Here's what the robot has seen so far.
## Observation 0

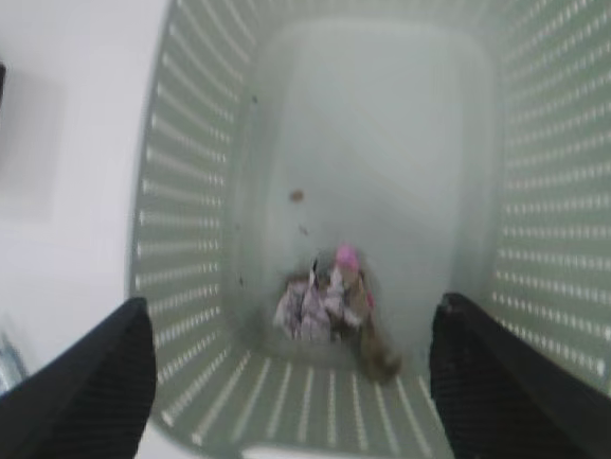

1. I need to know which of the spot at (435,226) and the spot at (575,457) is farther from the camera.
spot at (435,226)
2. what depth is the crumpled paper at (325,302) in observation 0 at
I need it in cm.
23.9
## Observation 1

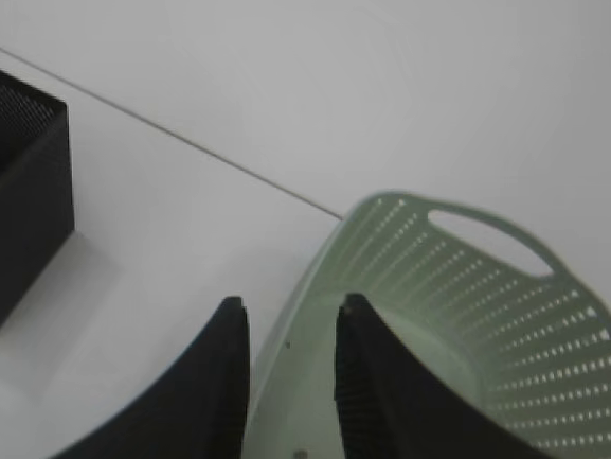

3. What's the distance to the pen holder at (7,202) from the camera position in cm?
18.3
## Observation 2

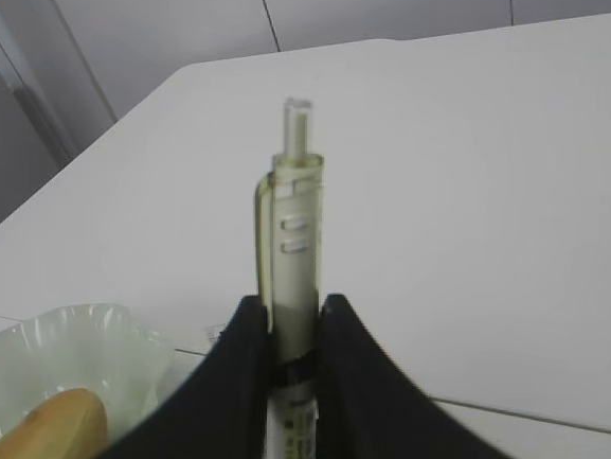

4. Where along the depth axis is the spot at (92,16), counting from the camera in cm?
100.0
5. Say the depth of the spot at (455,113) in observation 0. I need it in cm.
25.0
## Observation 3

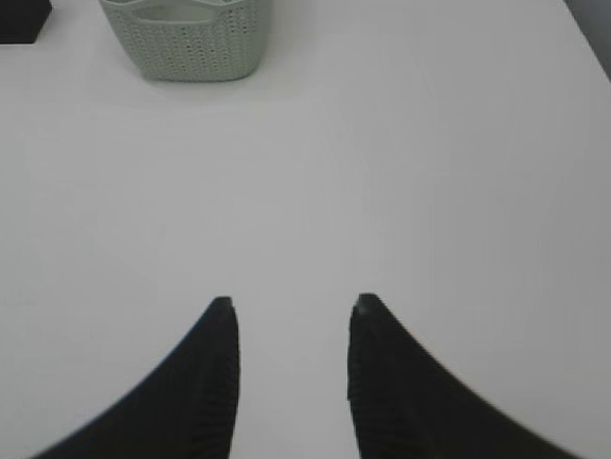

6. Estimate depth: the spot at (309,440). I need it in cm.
32.1
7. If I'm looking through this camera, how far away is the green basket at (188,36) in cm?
45.3
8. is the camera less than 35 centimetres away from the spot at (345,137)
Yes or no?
no
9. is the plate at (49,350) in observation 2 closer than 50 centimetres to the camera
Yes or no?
yes
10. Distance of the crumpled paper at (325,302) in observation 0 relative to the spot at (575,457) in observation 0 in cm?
17.6
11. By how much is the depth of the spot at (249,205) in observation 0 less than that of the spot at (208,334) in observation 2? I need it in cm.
16.8
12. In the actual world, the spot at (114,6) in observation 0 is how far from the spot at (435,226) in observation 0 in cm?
19.7
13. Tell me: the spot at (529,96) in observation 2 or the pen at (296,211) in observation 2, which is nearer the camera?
pen at (296,211) in observation 2
